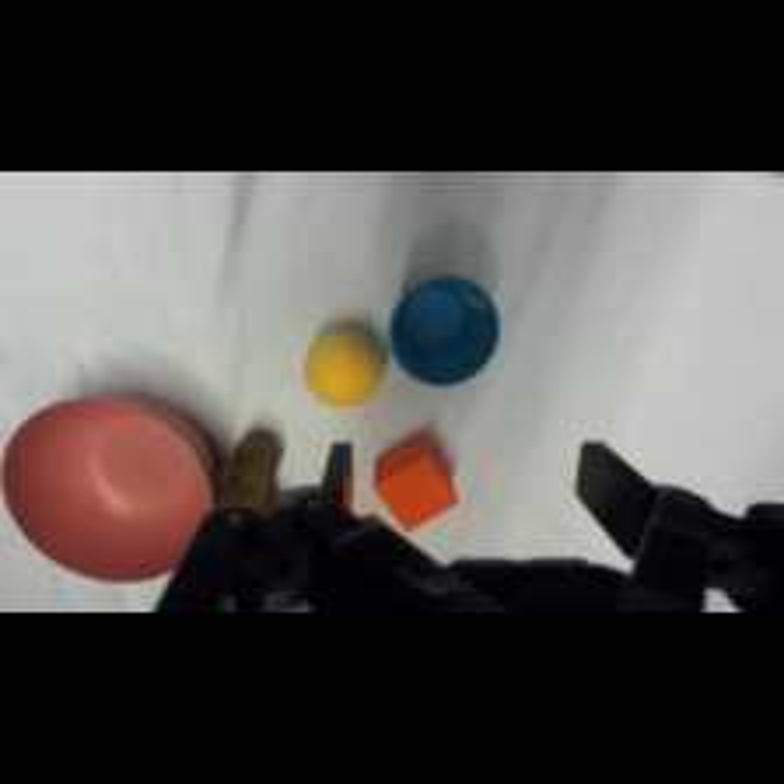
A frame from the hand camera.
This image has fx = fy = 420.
The estimated width of the yellow ball is 6 cm.
The pink bowl at [113, 491] lies at a distance from the blue cup at [446, 330] of about 36 cm.
The depth of the blue cup is 38 cm.
